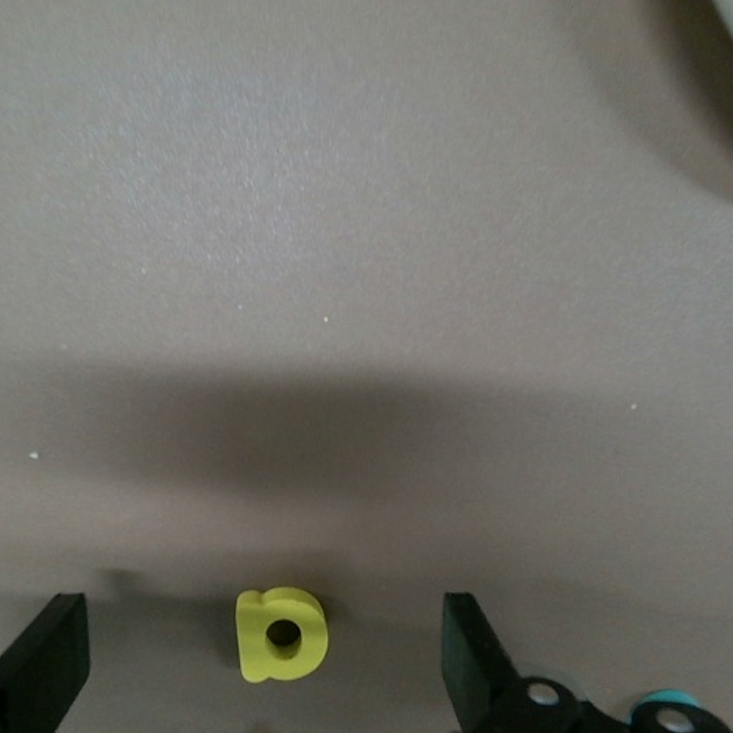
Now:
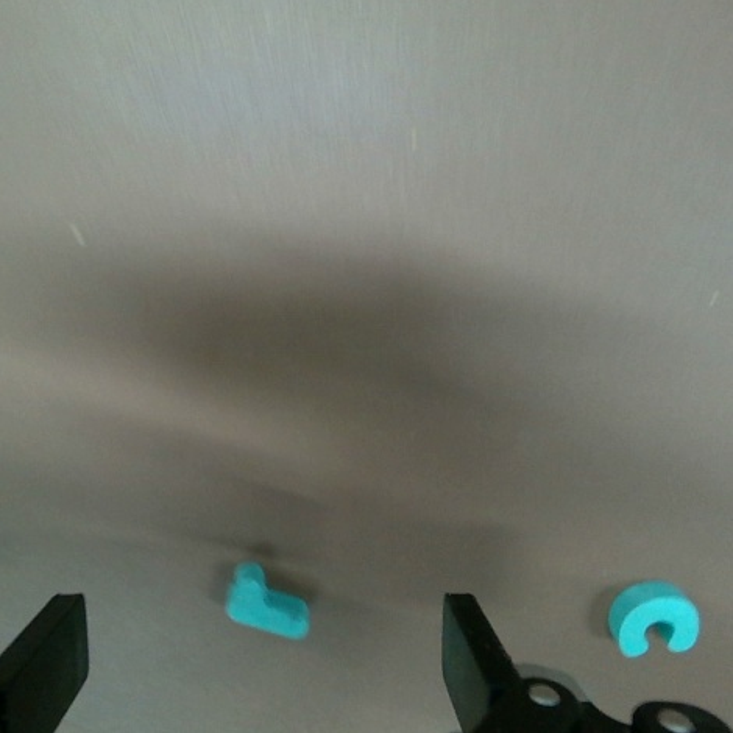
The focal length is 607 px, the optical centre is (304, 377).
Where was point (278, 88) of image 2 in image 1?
[194, 293]
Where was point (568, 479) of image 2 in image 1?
[544, 601]
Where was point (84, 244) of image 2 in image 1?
[37, 457]
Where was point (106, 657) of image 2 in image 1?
out of view
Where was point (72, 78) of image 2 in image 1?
[10, 316]
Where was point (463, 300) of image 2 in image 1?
[401, 448]
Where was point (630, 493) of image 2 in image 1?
[610, 604]
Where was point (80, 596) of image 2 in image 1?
on the gripper
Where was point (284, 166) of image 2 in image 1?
[211, 358]
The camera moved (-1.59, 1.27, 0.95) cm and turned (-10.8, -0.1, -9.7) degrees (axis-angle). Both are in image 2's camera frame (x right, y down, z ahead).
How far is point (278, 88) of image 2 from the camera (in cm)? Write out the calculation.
In image 1: (194, 293)
Lens distortion: small
Without the rotation = (194, 293) rotated by (10.8, 0.1, 9.7) degrees = (216, 154)
Shift in y = 154 - 88 = 66 px
Pixels from centre = 154 - 377 = -223 px
Depth = (focal length · move down - pixels from centre · move ahead) / shift = (607 · 1.27 - (-223) · 0.95) / 66 = (770.89 - (-211.85)) / 66 = 982.74 / 66 = 14.9 cm
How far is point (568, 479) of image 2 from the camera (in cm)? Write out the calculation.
In image 1: (544, 601)
Lens distortion: small
Without the rotation = (544, 601) rotated by (10.8, 0.1, 9.7) degrees = (503, 513)
Shift in x = 503 - 568 = -65 px
Pixels from centre = 503 - 304 = 199 px
Depth = (focal length · move right - pixels from centre · move ahead) / shift = (607 · (-1.59) - 199 · 0.95) / (-65) = (-965.13 - 189.05) / (-65) = -1154.18 / (-65) = 17.8 cm
